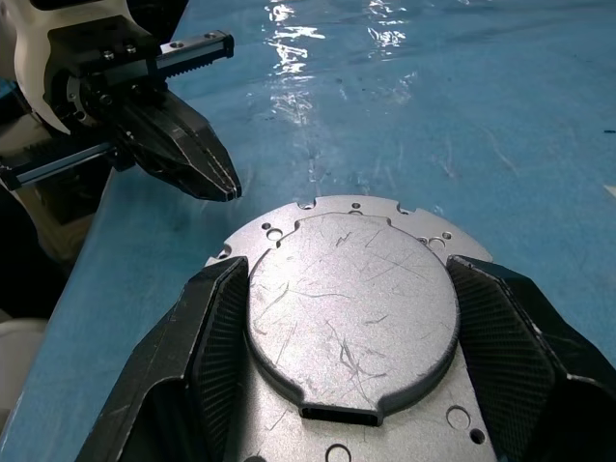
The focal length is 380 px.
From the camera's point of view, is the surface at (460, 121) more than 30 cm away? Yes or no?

No.

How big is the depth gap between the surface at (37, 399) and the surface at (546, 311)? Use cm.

About 6.6 cm.

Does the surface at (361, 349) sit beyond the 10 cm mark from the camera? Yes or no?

No.

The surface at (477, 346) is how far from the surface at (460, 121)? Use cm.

About 20.0 cm.

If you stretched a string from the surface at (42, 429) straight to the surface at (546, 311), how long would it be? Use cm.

About 15.7 cm.

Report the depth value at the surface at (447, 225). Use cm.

About 11.5 cm.

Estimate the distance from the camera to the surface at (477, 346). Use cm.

About 8.3 cm.

